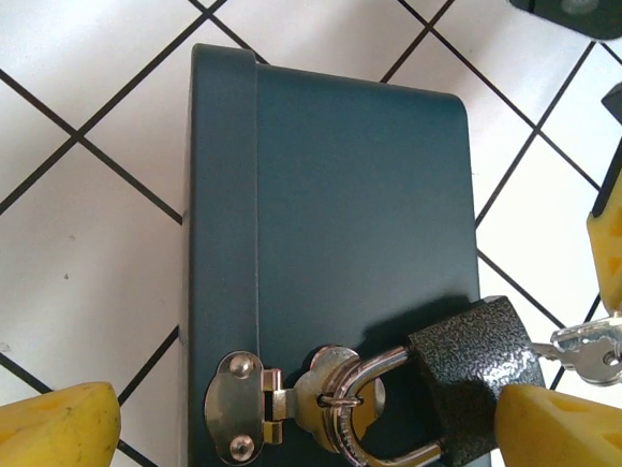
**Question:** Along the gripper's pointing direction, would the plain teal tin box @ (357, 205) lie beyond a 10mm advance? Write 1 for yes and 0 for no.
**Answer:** 1

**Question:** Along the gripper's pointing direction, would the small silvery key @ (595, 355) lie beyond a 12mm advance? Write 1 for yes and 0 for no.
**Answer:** 1

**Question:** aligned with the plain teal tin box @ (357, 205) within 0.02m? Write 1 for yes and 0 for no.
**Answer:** 0

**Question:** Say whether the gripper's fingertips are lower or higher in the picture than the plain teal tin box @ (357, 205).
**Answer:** lower

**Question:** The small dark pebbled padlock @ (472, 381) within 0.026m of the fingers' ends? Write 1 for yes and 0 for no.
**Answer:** 0

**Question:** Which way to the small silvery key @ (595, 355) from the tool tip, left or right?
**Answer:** right

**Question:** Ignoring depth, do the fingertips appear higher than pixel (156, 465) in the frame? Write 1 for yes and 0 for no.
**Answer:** 1

